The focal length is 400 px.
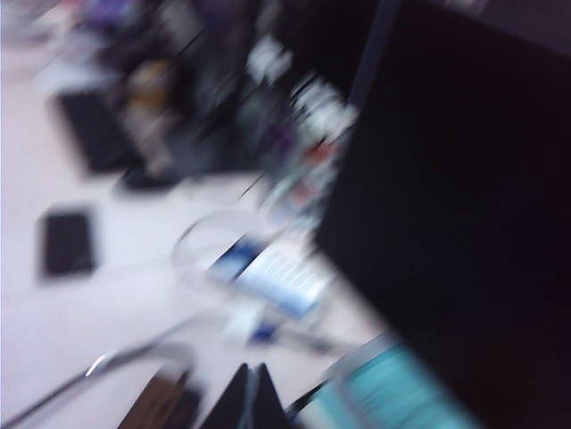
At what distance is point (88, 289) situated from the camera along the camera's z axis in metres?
0.675

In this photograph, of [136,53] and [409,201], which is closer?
[409,201]

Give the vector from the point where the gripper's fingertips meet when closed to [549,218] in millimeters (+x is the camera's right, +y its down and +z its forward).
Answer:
(201, -33, 207)

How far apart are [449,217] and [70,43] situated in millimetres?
1504

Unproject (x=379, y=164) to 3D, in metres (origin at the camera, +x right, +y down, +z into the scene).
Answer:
(0.093, -0.050, 0.422)

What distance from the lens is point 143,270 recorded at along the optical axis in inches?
28.69

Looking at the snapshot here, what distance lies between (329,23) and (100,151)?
60.4cm

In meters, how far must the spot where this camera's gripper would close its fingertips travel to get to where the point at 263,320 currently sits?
0.609

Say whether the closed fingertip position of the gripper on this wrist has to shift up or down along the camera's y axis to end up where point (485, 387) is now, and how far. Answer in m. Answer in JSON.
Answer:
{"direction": "down", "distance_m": 0.124}

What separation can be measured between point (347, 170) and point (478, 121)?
161mm

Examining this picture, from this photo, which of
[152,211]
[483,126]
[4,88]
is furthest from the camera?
[4,88]

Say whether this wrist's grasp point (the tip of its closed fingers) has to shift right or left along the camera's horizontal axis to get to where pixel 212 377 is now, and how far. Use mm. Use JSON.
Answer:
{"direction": "left", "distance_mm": 104}

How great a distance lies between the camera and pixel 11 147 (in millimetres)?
950

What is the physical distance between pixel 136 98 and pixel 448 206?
3.559 ft

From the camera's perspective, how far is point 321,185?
0.906 metres

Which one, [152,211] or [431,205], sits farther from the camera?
[152,211]

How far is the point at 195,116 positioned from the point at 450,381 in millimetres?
997

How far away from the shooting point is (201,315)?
2.216 feet

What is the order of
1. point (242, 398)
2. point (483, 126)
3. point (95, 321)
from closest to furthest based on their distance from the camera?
point (242, 398) < point (483, 126) < point (95, 321)

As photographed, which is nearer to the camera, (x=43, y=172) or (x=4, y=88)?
(x=43, y=172)

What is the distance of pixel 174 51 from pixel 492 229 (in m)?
1.098

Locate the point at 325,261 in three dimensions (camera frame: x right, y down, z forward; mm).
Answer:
(45, 63, 529)

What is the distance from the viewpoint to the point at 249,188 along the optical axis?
101.4 centimetres

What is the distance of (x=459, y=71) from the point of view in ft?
1.091

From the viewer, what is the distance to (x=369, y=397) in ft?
1.654

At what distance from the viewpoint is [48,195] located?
2.764 feet

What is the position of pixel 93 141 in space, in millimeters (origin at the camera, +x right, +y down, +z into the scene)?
(-484, -175, 999)
